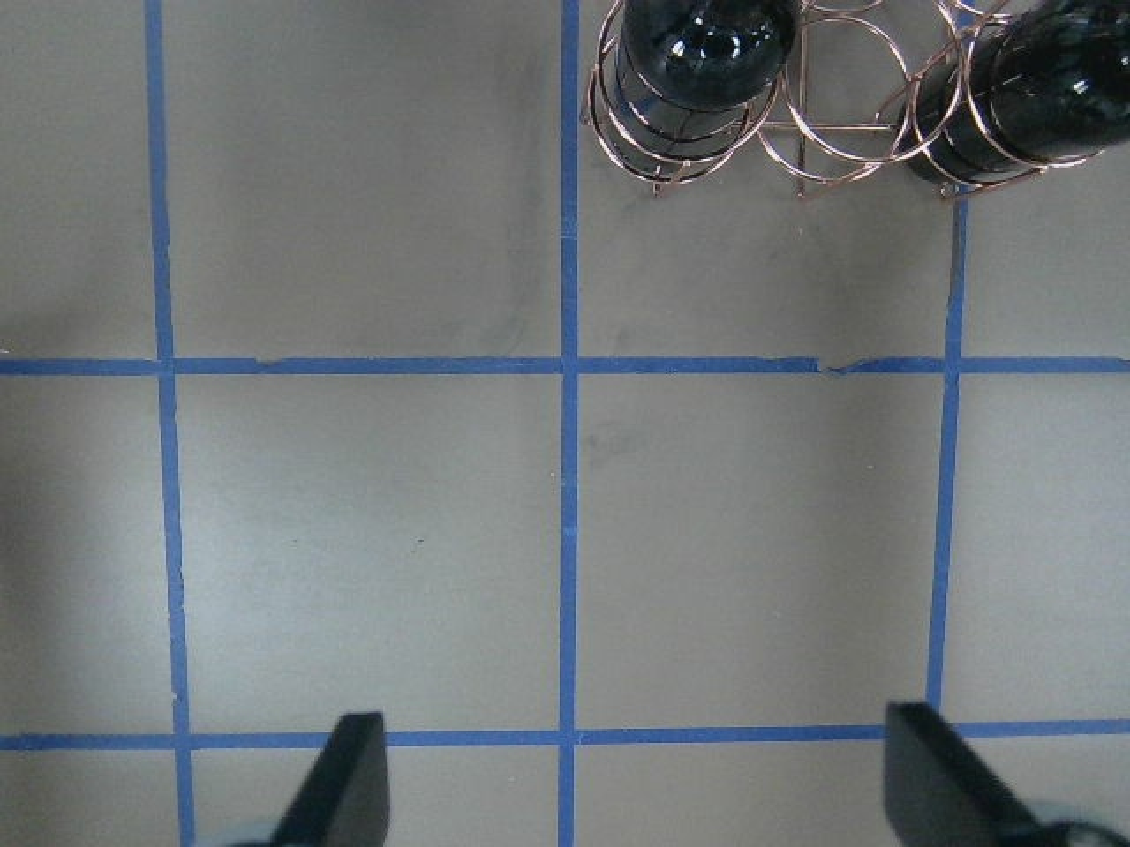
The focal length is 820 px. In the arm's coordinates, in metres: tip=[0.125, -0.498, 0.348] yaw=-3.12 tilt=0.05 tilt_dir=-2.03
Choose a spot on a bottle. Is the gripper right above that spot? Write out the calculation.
Bottle: at (696, 60)
Where the gripper would land: (578, 488)
Gap right in the image ~ 0.045 m
Gap up in the image ~ 0.194 m
Image right, in the arm's axes = (cos(yaw), sin(yaw)) = (cos(-3.12), sin(-3.12)) = (-1.000, -0.022)
Image up, in the arm's axes = (-sin(yaw), cos(yaw)) = (0.022, -1.000)
Move = gap right * image right + gap up * image up = 0.045 * (-1.000, -0.022) + 0.194 * (0.022, -1.000) = (-0.041, -0.195) m
New position = tip + move = (0.125, -0.498) + (-0.041, -0.195) = (0.084, -0.693) m
Length of the move = sqrt((-0.041)**2 + (-0.195)**2) = 0.199 m
Lined up (within 0.02 m)? 0.199 >= 0.02, so no
